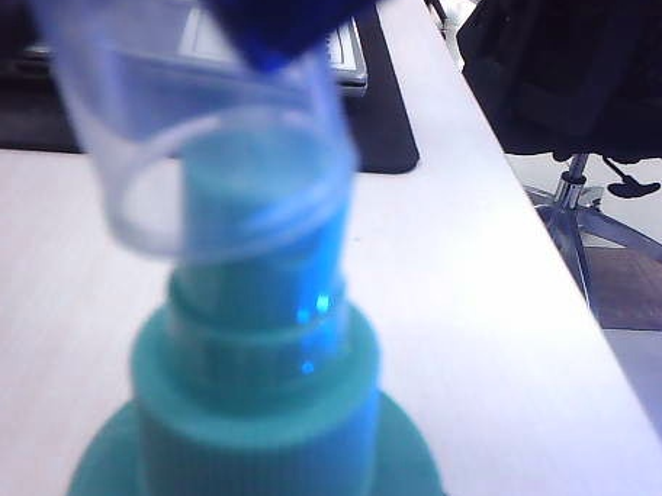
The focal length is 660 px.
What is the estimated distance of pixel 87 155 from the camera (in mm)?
283

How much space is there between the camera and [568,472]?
17.4 centimetres

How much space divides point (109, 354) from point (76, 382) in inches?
0.49

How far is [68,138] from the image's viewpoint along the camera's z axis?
28.5 centimetres

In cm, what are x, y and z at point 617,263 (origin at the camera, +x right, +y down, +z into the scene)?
(55.5, 2.9, 128.7)

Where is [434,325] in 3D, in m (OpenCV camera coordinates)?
(0.034, 0.025, 0.215)

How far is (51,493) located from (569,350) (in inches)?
6.05

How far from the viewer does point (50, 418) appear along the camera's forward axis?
173mm

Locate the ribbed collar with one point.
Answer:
(257, 445)

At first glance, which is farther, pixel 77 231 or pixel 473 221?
pixel 473 221

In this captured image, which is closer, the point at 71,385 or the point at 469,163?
the point at 71,385

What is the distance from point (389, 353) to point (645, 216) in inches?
54.58

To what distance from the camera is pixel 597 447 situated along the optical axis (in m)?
0.181

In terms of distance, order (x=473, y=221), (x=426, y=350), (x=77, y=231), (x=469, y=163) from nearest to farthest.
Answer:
1. (x=426, y=350)
2. (x=77, y=231)
3. (x=473, y=221)
4. (x=469, y=163)

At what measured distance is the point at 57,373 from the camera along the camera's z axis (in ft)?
0.607

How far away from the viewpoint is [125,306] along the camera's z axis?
20.9cm

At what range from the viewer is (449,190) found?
286 millimetres
